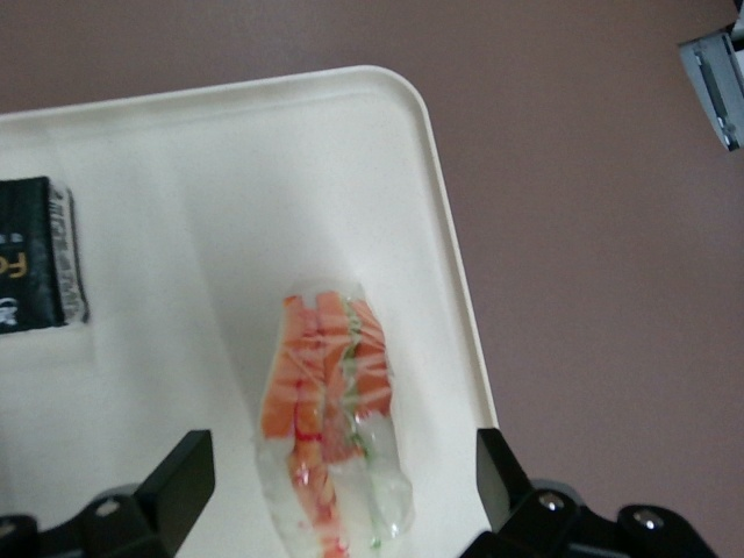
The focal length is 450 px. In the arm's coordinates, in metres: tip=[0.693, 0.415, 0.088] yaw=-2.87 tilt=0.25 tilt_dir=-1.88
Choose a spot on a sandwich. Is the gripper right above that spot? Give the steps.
Sandwich: pixel (331, 407)
Spot straight below the gripper: (345, 419)
Gap right in the image: about -0.005 m
Gap up in the image: about 0.004 m
Image right, in the arm's axes = (cos(yaw), sin(yaw)) = (cos(-2.87), sin(-2.87)) = (-0.963, -0.268)
Image up, in the arm's axes = (-sin(yaw), cos(yaw)) = (0.268, -0.963)
Move = gap right * image right + gap up * image up = -0.005 * (-0.963, -0.268) + 0.004 * (0.268, -0.963) = (0.006, -0.003) m
Target = tip + move = (0.693, 0.415) + (0.006, -0.003) = (0.699, 0.412) m
Length of the move = sqrt(0.006^2 + (-0.003)^2) = 0.007 m
Lined up (within 0.02 m)? 0.007 < 0.02, so yes
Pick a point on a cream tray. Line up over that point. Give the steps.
Cream tray: pixel (233, 174)
Spot straight below the gripper: (345, 419)
Gap right in the image: about -0.056 m
Gap up in the image: about 0.119 m
Image right, in the arm's axes = (cos(yaw), sin(yaw)) = (cos(-2.87), sin(-2.87)) = (-0.963, -0.268)
Image up, in the arm's axes = (-sin(yaw), cos(yaw)) = (0.268, -0.963)
Move = gap right * image right + gap up * image up = -0.056 * (-0.963, -0.268) + 0.119 * (0.268, -0.963) = (0.086, -0.100) m
Target = tip + move = (0.693, 0.415) + (0.086, -0.100) = (0.779, 0.315) m
Length of the move = sqrt(0.086^2 + (-0.100)^2) = 0.132 m
Lined up before the move (within 0.02 m)? 0.132 >= 0.02, so no
